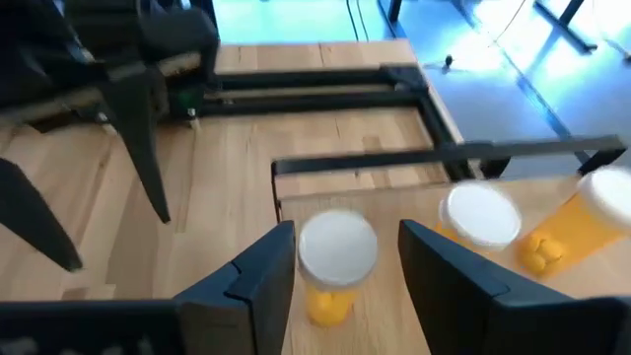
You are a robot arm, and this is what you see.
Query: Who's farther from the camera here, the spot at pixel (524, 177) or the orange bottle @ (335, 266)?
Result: the spot at pixel (524, 177)
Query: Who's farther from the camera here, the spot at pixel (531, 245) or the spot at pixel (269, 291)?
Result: the spot at pixel (531, 245)
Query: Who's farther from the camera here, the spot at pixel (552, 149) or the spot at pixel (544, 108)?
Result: the spot at pixel (544, 108)
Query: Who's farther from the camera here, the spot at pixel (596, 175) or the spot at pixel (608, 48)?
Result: the spot at pixel (608, 48)
